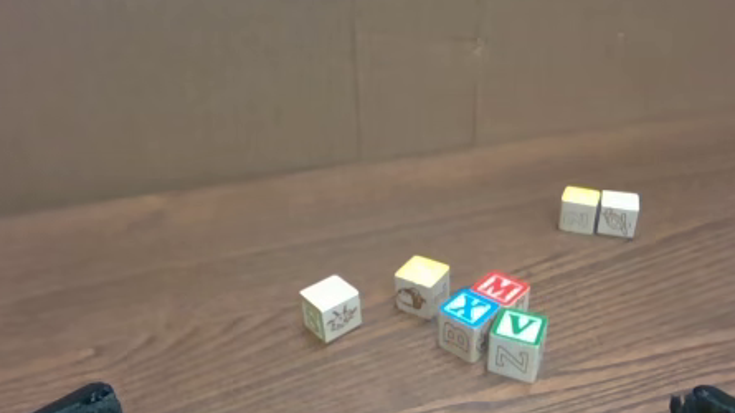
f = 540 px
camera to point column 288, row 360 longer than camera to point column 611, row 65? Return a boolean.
false
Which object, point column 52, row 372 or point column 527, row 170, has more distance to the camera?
point column 527, row 170
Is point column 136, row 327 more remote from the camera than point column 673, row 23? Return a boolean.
false
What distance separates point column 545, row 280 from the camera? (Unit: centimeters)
41.2 cm
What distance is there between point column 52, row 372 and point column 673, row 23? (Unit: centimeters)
76.1 cm
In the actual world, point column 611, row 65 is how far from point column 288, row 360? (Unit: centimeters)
56.6 cm
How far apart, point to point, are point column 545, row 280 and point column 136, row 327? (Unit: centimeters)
30.9 cm
